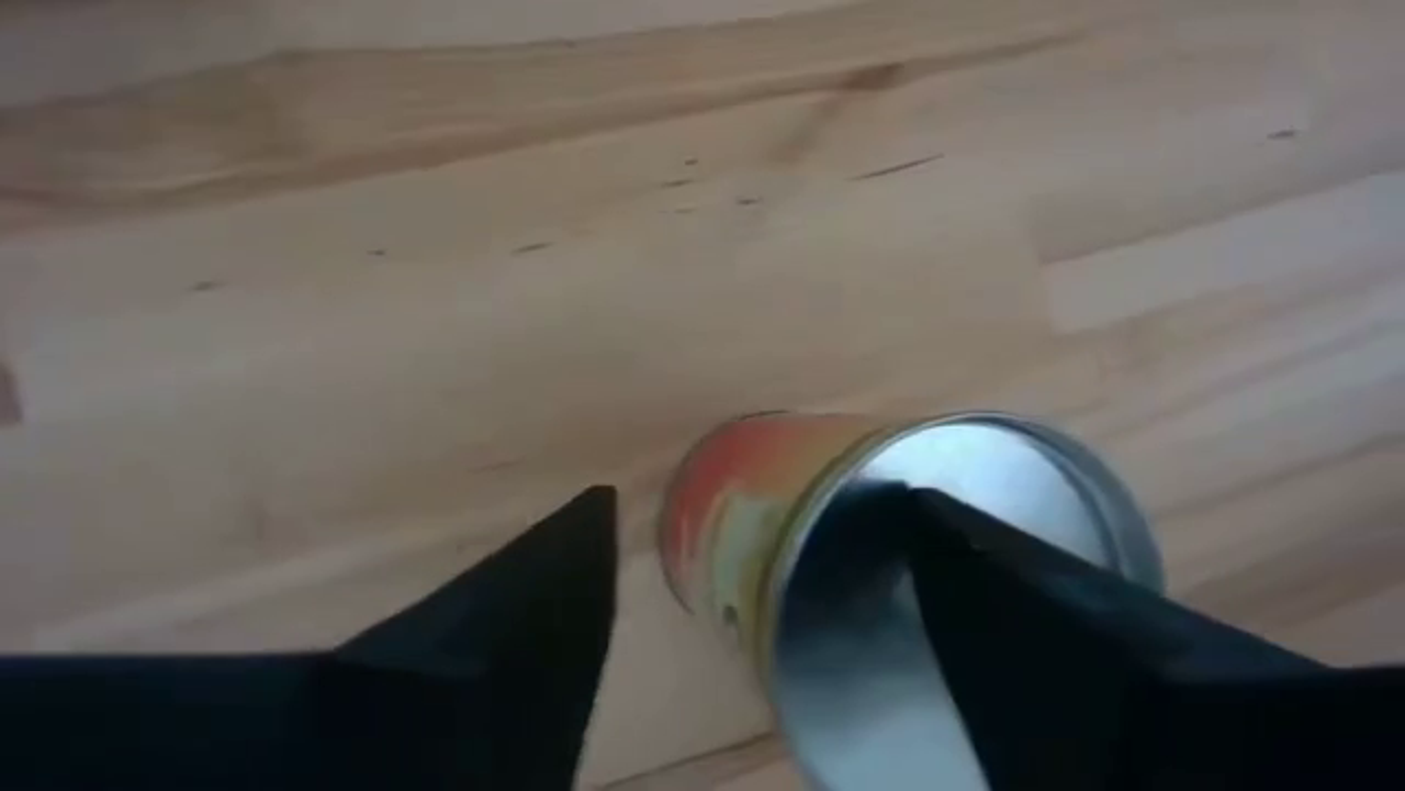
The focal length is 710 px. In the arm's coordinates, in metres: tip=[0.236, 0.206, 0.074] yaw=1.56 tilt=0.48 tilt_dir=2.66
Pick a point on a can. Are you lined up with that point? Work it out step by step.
Can: pixel (793, 578)
Where the gripper would land: (773, 526)
Error right in the image ~ -0.001 m
Error up in the image ~ -0.007 m
Image right, in the arm's axes = (cos(yaw), sin(yaw)) = (cos(1.56), sin(1.56)) = (0.011, 1.000)
Image up, in the arm's axes = (-sin(yaw), cos(yaw)) = (-1.000, 0.011)
Move = error right * image right + error up * image up = -0.001 * (0.011, 1.000) + (-0.007) * (-1.000, 0.011) = (0.007, -0.001) m
New position = tip + move = (0.236, 0.206) + (0.007, -0.001) = (0.243, 0.205) m
Length of the move = sqrt(0.007**2 + (-0.001)**2) = 0.007 m
Lined up (within 0.02 m)? 0.007 < 0.02, so yes
